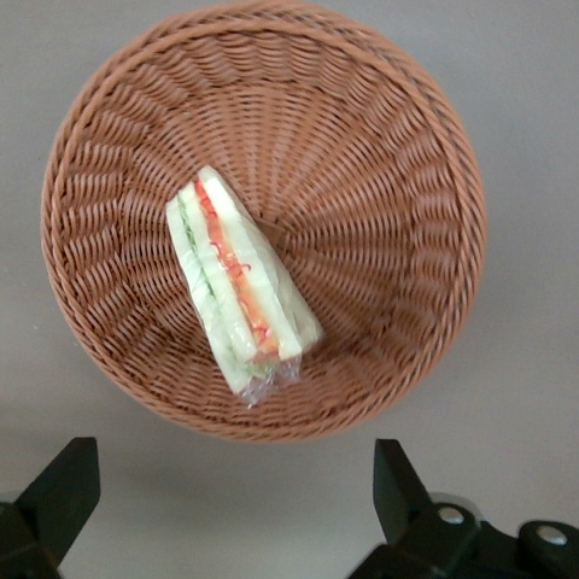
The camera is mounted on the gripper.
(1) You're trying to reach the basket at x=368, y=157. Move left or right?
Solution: right
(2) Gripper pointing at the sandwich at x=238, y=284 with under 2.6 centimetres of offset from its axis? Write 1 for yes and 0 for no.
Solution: 0
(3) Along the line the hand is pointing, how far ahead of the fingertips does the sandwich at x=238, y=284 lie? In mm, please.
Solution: ~121 millimetres
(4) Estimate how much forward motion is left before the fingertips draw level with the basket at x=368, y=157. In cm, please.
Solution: ~18.6 centimetres
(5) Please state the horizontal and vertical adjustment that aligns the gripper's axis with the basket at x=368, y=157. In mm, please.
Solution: 79 millimetres right, 120 millimetres up
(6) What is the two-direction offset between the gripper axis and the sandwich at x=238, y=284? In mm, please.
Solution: 9 millimetres left, 40 millimetres up
